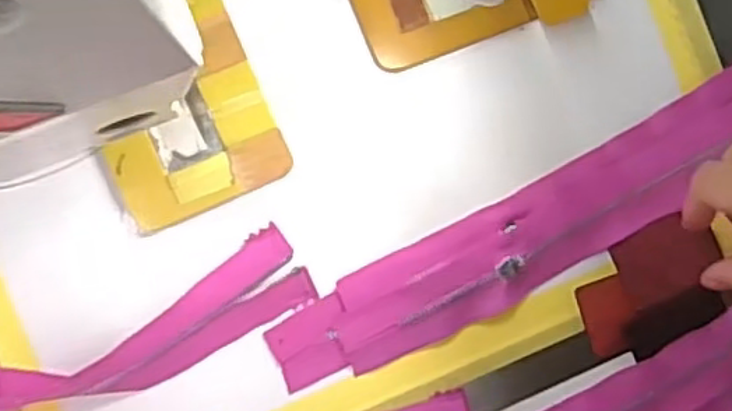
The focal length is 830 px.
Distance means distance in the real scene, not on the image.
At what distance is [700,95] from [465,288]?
14.6 centimetres

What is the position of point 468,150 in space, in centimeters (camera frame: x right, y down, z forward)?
(4.7, -2.5, 38.0)

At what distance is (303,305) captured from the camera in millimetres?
371

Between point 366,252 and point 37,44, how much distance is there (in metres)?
0.238

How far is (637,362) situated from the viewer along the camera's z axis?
0.380 m

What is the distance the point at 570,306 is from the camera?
37.9 cm

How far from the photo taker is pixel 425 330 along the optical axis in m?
0.373

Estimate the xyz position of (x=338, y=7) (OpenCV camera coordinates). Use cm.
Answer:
(-1.2, -8.9, 37.5)

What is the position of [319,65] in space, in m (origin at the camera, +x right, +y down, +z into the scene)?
(-0.021, -0.063, 0.374)

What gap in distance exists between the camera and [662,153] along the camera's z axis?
380 mm

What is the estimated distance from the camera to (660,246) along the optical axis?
0.378 meters

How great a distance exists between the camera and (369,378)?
14.72 inches

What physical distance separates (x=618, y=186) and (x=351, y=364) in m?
0.146

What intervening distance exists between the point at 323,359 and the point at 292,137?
99mm

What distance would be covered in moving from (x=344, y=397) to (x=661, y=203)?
0.170m

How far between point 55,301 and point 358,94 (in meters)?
0.156

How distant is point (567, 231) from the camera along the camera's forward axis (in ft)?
1.230

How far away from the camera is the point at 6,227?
1.200ft
